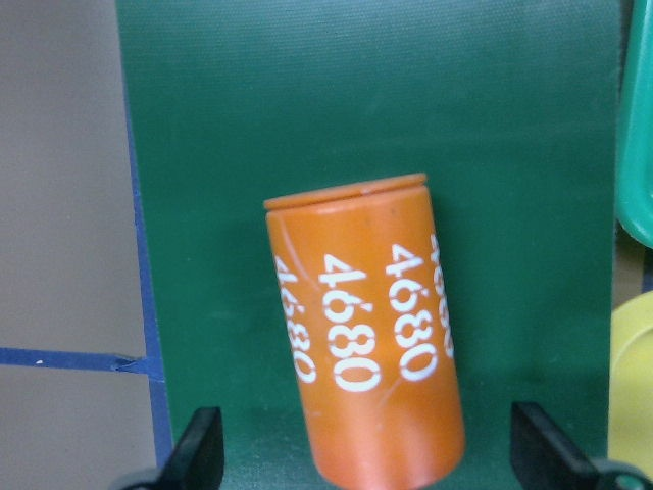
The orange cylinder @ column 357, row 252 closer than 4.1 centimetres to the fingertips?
No.
